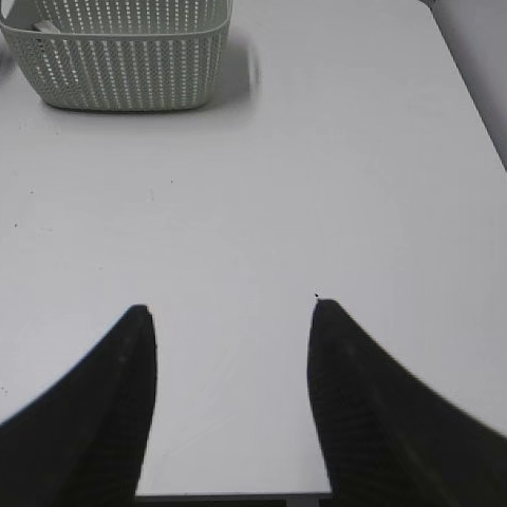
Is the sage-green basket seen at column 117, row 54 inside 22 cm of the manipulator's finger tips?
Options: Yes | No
No
